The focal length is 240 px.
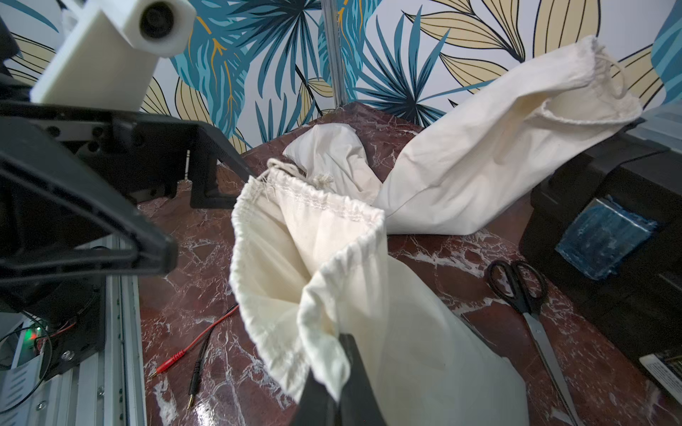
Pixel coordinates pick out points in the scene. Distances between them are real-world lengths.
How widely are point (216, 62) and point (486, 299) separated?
0.74 m

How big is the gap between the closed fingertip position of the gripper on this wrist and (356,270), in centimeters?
2.8

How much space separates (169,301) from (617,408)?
56.5 cm

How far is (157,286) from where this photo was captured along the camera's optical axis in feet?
1.34

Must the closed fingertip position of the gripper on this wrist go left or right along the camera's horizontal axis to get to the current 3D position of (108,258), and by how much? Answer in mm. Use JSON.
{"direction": "left", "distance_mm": 96}

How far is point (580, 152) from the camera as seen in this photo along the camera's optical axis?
23.9cm

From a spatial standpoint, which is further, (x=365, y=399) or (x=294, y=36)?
(x=294, y=36)

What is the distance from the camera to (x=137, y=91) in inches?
5.98

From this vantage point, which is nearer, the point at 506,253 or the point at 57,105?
the point at 57,105

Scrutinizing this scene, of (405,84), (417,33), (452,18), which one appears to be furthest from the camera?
(405,84)

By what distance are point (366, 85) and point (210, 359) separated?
29.33 inches

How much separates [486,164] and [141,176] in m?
0.36

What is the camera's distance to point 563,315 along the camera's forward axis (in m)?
0.29

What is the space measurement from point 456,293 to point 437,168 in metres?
0.16

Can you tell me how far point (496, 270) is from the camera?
0.35 meters

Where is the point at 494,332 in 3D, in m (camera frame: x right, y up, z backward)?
(0.195, -0.141, -0.292)

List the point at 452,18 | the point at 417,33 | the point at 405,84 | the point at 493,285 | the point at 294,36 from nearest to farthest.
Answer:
the point at 493,285 → the point at 452,18 → the point at 417,33 → the point at 405,84 → the point at 294,36

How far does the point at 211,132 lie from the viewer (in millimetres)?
191

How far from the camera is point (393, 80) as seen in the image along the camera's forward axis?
0.66m

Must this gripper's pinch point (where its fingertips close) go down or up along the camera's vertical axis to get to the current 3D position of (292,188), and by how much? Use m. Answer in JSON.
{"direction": "up", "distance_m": 0.064}

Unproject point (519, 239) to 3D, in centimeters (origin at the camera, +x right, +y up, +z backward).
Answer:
(28.9, -4.4, -37.6)

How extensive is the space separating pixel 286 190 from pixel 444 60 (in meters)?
0.54

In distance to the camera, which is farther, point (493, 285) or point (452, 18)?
point (452, 18)

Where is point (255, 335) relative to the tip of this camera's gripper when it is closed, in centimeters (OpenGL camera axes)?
(-3.3, 0.3, -0.2)

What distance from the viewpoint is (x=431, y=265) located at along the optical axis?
0.37 metres

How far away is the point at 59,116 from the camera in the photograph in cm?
12.4

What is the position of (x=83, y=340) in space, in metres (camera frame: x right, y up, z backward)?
(-0.368, -0.179, -0.349)
